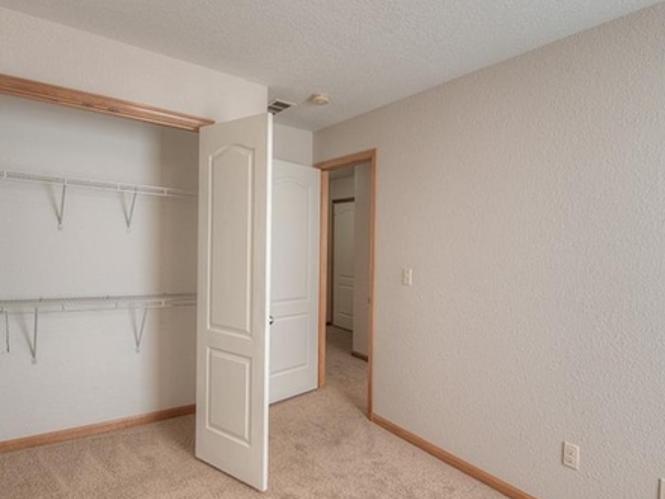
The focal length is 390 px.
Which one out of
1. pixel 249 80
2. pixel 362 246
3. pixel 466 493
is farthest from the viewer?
pixel 362 246

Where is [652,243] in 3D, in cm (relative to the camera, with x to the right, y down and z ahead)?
(138, -3, 173)

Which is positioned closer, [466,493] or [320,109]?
[466,493]

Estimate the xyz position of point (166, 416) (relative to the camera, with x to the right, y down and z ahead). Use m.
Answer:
(-1.28, 1.28, 3.01)

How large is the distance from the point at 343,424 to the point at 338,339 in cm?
267

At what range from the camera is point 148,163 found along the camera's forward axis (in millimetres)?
2892

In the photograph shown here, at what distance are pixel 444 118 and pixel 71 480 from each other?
10.1ft

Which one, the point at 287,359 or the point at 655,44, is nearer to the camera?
the point at 655,44

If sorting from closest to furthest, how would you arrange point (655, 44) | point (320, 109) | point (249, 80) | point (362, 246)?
point (655, 44)
point (249, 80)
point (320, 109)
point (362, 246)

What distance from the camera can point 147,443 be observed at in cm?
260

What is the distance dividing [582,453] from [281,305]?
2291 millimetres

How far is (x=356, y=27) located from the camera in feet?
6.45

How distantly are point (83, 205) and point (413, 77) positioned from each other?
2381mm

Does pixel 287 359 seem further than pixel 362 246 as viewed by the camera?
No

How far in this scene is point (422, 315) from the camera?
2727 mm

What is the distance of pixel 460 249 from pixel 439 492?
139 centimetres

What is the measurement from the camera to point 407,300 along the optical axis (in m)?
2.84

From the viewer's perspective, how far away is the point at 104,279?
2.77m

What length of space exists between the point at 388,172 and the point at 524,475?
2.08 metres

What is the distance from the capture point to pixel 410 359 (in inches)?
110

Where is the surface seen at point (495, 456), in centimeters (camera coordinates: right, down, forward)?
(93, 118, 228)

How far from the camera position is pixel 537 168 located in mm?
2119

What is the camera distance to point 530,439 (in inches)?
84.1
